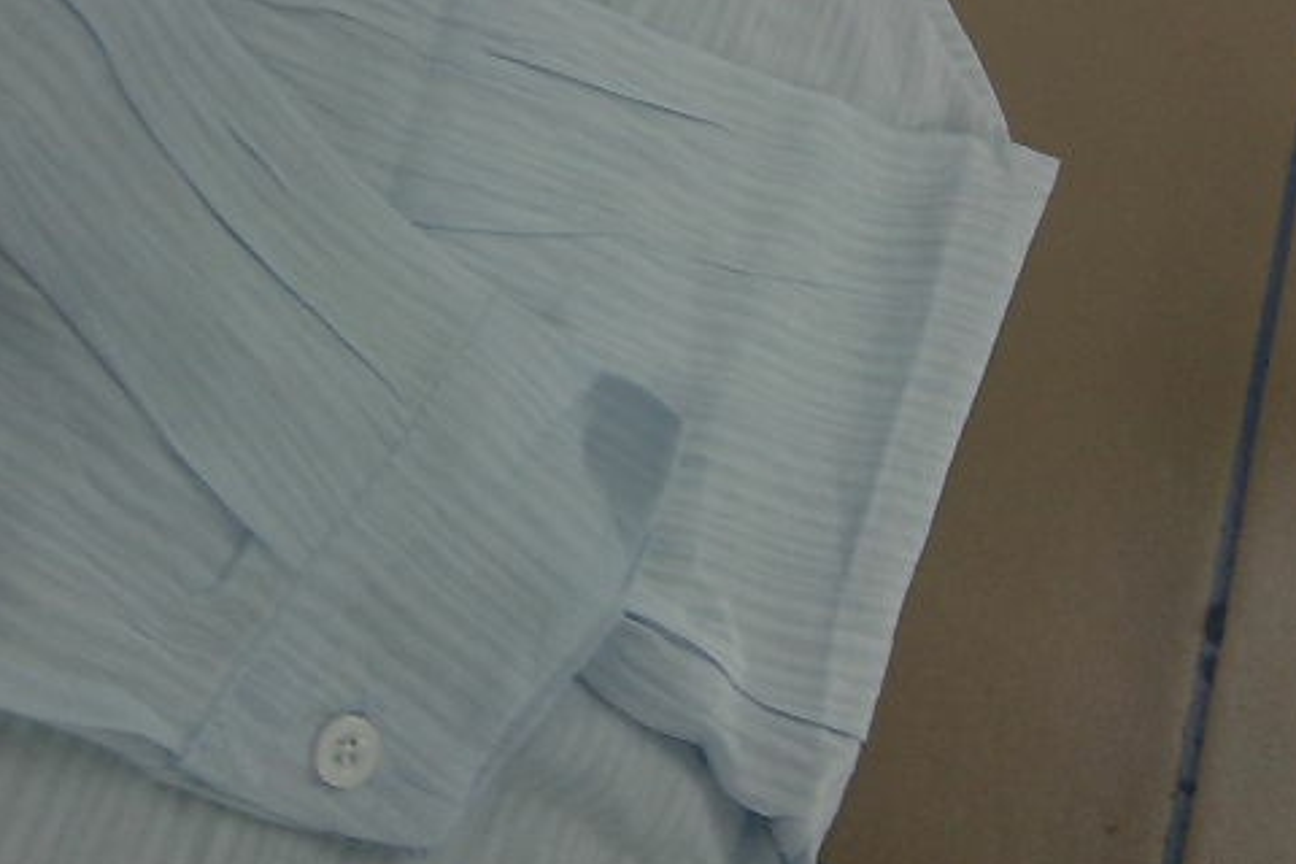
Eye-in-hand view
Is it a mistake to try to cover the shirt @ (330, 217) with a cloth cut exactly to the outline of the cuff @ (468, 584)?
A. no
B. yes
Answer: B.
The left gripper takes the cuff and the right gripper takes the shirt @ (330, 217), both held across their width. Which gripper is opened further, left arm or right arm?
A. left arm
B. right arm
Answer: B.
With pixel x increasing to the right, is the shirt @ (330, 217)'s x-coordinate minus the image centre's x positive or negative?
A. positive
B. negative
Answer: B.
